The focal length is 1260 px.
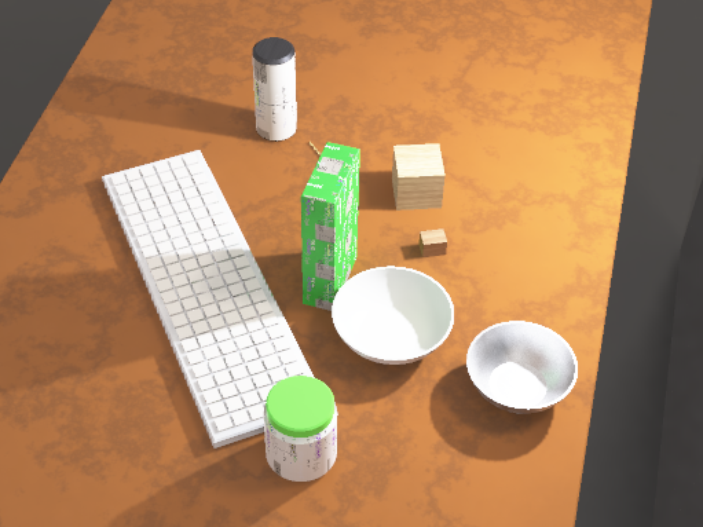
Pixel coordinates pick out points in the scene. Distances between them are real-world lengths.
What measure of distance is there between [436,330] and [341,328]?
0.107 metres

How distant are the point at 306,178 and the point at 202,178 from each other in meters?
0.131

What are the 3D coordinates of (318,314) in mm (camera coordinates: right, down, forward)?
(-38, 59, 1452)

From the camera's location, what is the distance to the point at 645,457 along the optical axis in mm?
2263

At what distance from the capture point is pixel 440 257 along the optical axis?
4.967 feet

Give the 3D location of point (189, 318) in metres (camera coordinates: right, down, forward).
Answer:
(-0.184, 0.062, 1.423)

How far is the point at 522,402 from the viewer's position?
53.87 inches

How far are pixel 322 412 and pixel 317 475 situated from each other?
8.5 cm

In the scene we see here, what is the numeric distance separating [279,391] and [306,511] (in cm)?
12.7

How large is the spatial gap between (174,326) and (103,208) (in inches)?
8.94

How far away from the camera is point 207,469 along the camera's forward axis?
1.308 m

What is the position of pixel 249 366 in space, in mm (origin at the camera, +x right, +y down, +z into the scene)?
(-112, 113, 1378)

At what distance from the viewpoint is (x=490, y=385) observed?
1.382 m

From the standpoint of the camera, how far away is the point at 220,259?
148.4cm

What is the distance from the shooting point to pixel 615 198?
1.585m

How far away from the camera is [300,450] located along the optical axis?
1251mm

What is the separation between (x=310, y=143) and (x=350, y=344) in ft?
1.207

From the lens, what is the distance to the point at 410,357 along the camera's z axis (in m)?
1.360
